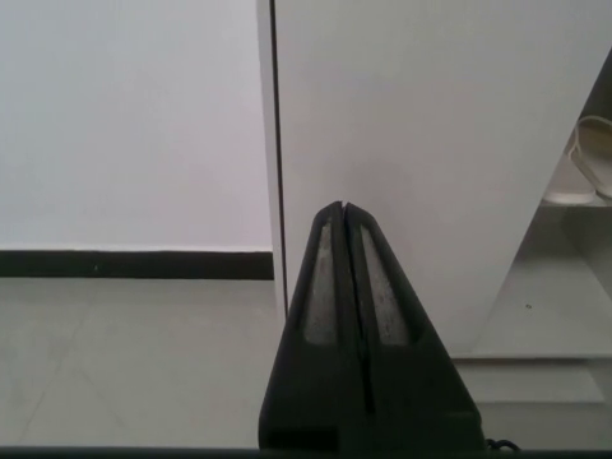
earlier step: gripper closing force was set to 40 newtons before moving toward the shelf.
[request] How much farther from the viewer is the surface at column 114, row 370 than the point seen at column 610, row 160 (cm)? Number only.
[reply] 16.3
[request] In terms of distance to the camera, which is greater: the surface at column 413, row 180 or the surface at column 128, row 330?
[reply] surface at column 128, row 330
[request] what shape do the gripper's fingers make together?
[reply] together they make a tapered wedge that narrows toward the tip.
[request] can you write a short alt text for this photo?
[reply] a black gripper points toward a pale cabinet with open shelves, next to a white wall and a light floor.
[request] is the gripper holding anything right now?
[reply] no, its fingers look closed with nothing visible between them.
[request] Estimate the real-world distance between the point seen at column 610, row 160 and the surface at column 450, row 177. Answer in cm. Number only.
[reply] 25.3
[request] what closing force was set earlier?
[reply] 40 newtons
